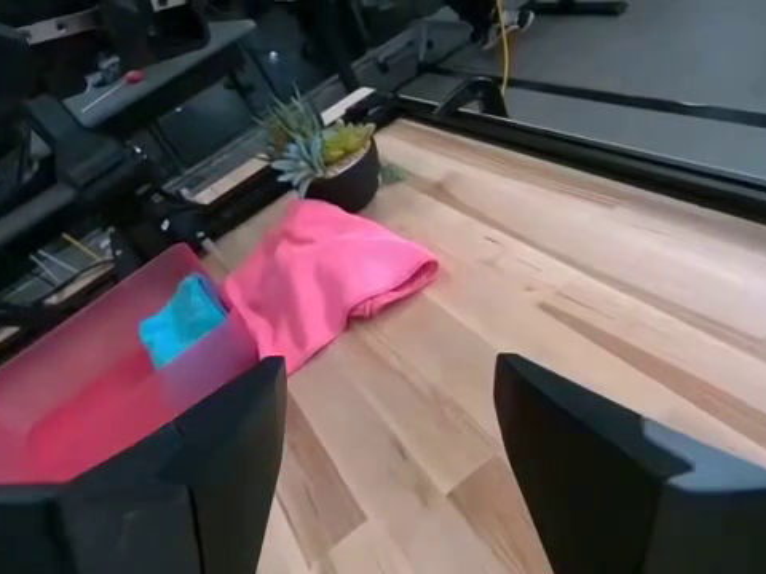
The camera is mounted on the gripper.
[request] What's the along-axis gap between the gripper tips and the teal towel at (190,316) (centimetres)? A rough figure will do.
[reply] About 34cm.
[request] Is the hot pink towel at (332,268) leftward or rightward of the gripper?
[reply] Left!
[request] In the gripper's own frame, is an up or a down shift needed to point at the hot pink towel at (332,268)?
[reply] Go down.
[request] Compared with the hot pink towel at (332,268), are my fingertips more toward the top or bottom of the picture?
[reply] The fingertips are nearer the bottom of the picture than the hot pink towel at (332,268).
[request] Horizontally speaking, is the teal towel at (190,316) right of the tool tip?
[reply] no
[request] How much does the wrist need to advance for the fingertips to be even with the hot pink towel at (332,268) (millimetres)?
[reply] Looks like 341mm.
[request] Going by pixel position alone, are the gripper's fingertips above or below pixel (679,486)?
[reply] In the shot, the gripper's fingertips are above pixel (679,486).
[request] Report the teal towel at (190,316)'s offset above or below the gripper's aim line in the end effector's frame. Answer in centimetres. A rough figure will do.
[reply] Move the gripper 13cm down.
